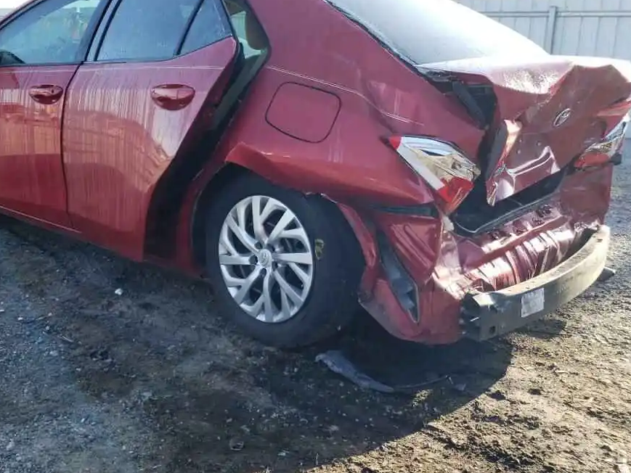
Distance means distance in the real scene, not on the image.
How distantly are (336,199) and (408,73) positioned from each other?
1.83ft

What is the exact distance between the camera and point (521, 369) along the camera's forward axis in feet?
10.7

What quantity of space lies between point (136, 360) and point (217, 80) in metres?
1.26

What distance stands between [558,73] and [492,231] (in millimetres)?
675

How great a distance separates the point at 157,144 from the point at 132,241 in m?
0.54

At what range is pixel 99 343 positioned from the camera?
130 inches

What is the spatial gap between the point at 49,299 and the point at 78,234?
380mm

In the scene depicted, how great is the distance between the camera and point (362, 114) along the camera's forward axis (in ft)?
9.00

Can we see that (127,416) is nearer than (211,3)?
Yes

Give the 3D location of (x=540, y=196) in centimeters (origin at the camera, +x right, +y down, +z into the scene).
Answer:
(102, -18, 337)

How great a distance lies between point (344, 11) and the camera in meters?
3.06

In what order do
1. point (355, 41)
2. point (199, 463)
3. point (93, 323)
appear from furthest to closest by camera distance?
point (93, 323), point (355, 41), point (199, 463)

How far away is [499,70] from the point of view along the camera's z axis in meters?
2.70

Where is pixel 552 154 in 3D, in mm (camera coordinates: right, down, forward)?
(1005, -352, 3148)

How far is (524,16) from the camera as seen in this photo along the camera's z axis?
12.2 meters

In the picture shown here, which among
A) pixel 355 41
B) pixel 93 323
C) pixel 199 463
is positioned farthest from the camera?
pixel 93 323

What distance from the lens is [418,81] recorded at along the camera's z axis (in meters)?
2.71

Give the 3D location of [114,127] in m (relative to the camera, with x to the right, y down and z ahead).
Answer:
(-0.98, -0.53, 3.45)

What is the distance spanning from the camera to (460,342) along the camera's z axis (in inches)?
137

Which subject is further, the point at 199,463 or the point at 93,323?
the point at 93,323

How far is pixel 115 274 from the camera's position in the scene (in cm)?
415

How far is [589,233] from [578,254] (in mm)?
267

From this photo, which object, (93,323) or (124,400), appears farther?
(93,323)
